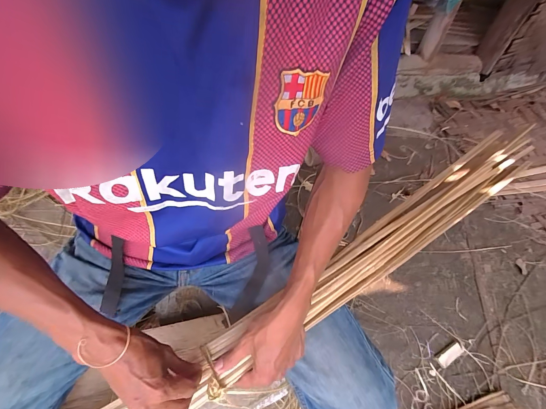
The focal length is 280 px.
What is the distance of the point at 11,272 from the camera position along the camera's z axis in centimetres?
28.6

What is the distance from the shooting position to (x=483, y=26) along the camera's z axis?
4.106ft

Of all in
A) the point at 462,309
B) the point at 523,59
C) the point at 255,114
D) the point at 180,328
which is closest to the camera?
the point at 255,114

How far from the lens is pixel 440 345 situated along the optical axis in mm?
696

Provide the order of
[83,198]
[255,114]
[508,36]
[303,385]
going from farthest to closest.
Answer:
[508,36], [303,385], [83,198], [255,114]

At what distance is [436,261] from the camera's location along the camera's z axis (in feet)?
2.693

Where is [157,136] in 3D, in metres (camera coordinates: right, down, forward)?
(-0.093, -0.055, 0.224)

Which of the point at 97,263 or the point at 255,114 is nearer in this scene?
the point at 255,114

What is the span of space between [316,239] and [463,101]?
1.233 meters

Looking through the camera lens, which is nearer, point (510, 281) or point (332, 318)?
point (332, 318)

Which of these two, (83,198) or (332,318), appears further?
(332,318)

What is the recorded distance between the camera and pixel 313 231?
0.377 metres

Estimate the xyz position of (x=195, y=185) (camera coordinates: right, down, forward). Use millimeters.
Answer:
(-80, -19, 291)

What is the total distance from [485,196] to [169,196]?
0.521m

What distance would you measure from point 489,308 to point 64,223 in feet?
3.783

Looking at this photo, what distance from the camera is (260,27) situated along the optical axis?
0.609ft

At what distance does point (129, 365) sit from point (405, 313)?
662 mm

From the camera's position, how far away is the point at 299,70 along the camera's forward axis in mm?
228

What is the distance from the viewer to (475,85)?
120.6 centimetres

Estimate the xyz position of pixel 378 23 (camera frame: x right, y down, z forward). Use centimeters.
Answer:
(8.4, -14.5, 22.6)

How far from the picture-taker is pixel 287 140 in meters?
0.275

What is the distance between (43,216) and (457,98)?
1564 millimetres

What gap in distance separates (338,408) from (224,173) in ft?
1.234
